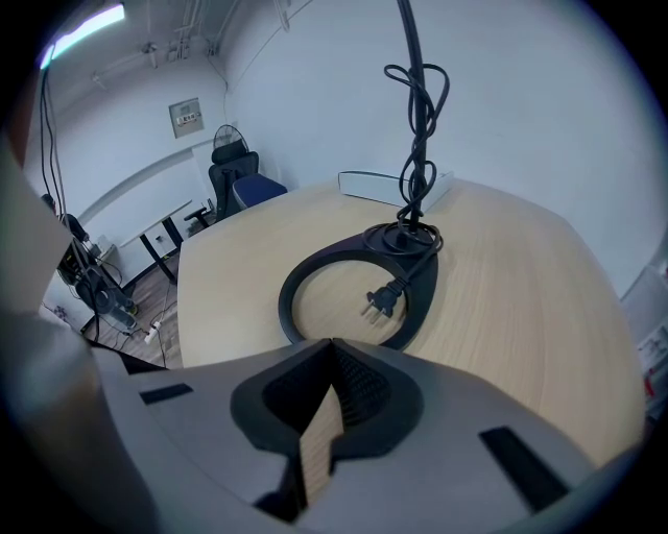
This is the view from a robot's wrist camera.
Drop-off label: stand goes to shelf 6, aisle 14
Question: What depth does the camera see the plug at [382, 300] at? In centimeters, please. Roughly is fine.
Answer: 14

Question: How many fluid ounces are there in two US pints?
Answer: There are 32 US fluid ounces in two US pints.

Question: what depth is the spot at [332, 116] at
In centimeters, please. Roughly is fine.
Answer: 82

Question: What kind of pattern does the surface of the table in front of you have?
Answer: The tabletop has a pale, light wood-grain pattern.

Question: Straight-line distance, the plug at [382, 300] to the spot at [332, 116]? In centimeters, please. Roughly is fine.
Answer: 121

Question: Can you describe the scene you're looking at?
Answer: My gripper is over a light wood table holding a black stand with a ring-shaped base and a power cord wound around its pole. A long, pale box lies behind the stand against a white wall. Off to the left are an office chair, another table and some cables on the floor.

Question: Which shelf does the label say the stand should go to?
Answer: The label says the stand should go to shelf 6.

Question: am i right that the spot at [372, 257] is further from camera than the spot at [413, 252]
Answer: Yes

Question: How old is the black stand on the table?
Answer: I can't tell its age from a photo.

